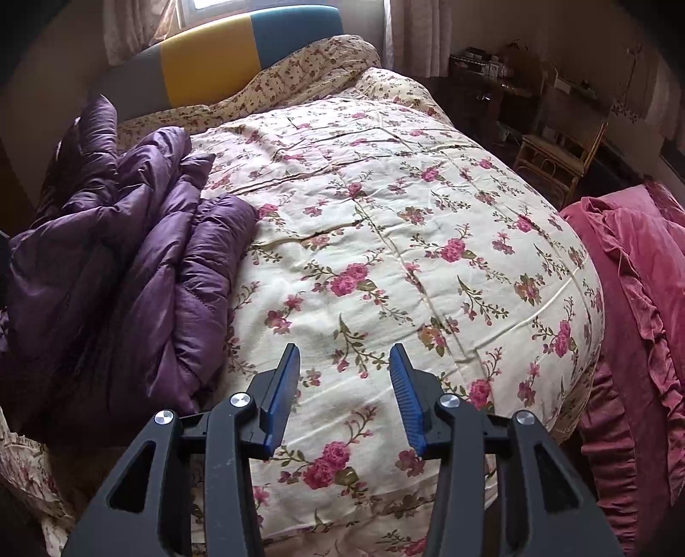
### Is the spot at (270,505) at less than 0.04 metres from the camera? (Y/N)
N.

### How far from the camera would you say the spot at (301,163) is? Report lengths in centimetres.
Approximately 29 centimetres.

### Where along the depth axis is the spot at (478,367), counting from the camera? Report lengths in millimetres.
Approximately 145 millimetres.

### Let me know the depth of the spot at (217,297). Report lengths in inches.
Approximately 6 inches.

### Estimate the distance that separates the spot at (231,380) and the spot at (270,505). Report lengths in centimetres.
Approximately 8 centimetres.

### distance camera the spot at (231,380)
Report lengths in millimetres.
Approximately 144 millimetres.

